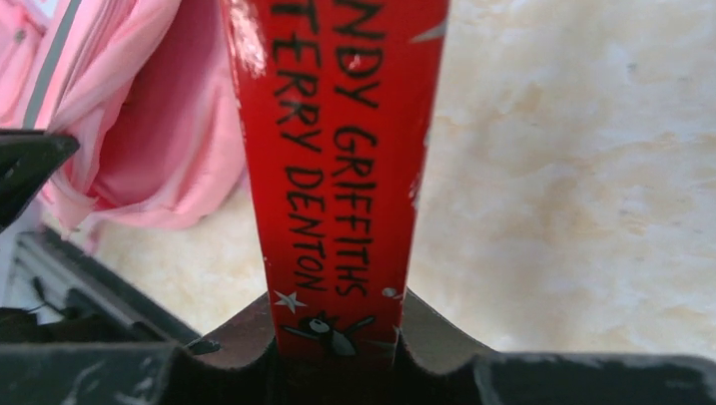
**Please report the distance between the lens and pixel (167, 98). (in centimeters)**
Roughly 39cm from the viewpoint.

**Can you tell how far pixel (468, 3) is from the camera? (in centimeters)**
Estimated at 30cm.

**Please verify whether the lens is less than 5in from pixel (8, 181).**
No

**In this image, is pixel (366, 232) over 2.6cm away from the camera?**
Yes

